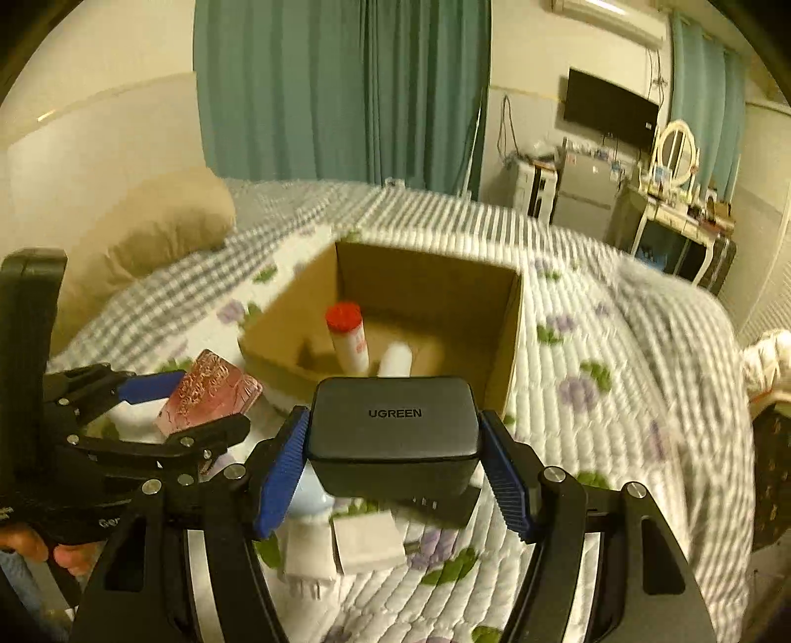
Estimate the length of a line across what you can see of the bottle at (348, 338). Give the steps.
Real size ~ 3.2 cm
Edge pixels: (333, 342), (364, 336)
Size in pixels = sqrt((364 - 333)**2 + (342 - 336)**2) = 32 px
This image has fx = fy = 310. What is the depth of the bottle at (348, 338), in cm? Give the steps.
Distance from the camera = focal length * real size / size in pixels = 310 * 3.2 / 32 = 31.0 cm
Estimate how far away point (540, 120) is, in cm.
158.9
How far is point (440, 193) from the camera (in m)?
2.260
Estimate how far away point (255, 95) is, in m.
0.953
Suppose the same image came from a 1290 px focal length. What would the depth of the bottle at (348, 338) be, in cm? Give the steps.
Distance from the camera = focal length * real size / size in pixels = 1290 * 3.2 / 32 = 129.0 cm
